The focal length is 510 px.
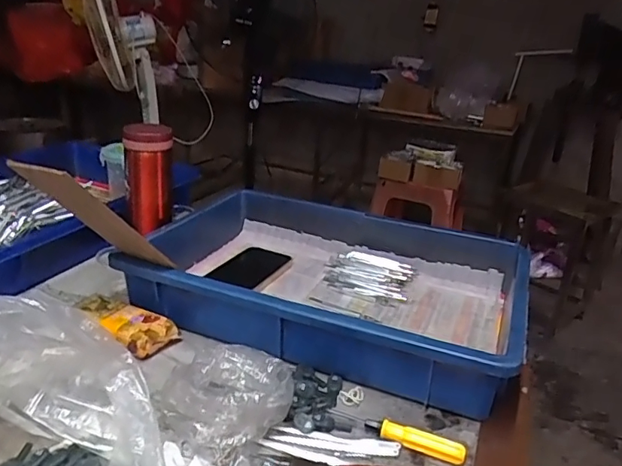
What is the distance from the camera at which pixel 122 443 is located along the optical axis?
1.192 ft

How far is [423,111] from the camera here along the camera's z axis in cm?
183.8

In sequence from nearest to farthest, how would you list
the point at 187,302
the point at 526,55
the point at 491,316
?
the point at 187,302 → the point at 491,316 → the point at 526,55

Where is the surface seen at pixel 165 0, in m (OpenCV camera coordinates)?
(-0.627, -1.002, 2.182)

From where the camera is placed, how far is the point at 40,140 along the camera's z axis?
218.9cm

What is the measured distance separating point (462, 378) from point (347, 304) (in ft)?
0.69

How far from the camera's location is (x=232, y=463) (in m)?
0.40

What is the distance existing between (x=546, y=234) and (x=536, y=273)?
0.17m

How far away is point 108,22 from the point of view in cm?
166.1

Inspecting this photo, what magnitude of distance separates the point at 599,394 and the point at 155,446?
1.40 meters

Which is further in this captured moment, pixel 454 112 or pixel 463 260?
pixel 454 112

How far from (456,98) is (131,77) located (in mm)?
1173

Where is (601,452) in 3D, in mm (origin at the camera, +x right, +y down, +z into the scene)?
(693, 524, 1225)

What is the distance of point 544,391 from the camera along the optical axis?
142.9cm

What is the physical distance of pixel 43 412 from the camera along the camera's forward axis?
1.279 feet

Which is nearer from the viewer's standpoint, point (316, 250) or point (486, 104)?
point (316, 250)

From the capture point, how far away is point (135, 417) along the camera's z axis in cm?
37.1

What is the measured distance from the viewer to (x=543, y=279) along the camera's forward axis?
1.97m

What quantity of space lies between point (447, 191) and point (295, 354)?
129.2 centimetres

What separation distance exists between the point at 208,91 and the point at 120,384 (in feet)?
6.78

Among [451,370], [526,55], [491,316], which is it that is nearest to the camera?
[451,370]

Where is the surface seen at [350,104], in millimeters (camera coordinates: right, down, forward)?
(154, -493, 1952)

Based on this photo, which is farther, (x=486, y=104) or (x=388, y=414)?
(x=486, y=104)
